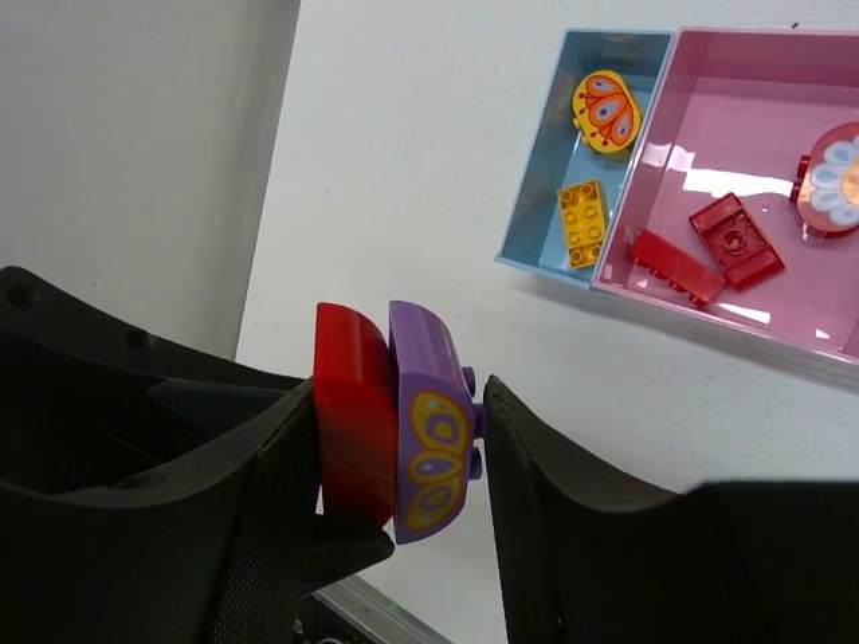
**Where would you grab the pink container at (746, 99), its right or left side, to pull it out toward the nearest side edge of the image?**
right

**Suppose the purple lego at (443, 421) stays put and the red lego at (732, 235) is blown toward it. Would the red lego at (732, 235) drift to the right in the photo?**
no

**If a sheet were pulled sideways across the picture so it covered the purple lego at (443, 421) before the red lego at (732, 235), which side would it come from, right or left?**
left

**If the camera turned away from the pink container at (746, 99) by mistake, from which edge of the view would the pink container at (746, 99) leave, left or right?**
right

**If the camera faces along -z, as in OpenGL, which would have the smaller z coordinate, the red lego at (732, 235) or the purple lego at (443, 421)?**
the red lego

